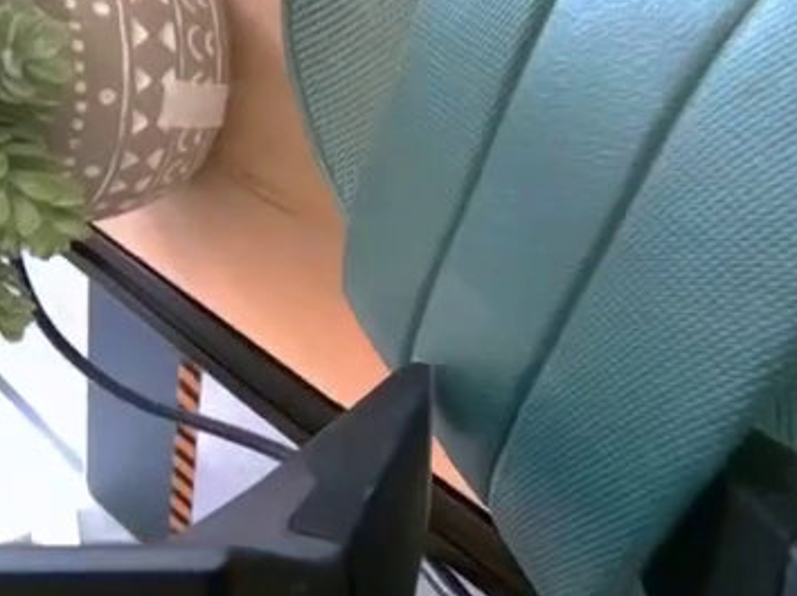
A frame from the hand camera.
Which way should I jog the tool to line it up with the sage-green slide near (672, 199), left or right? Right.
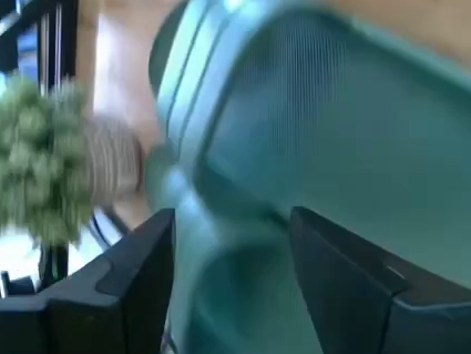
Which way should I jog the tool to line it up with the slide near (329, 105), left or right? Right.
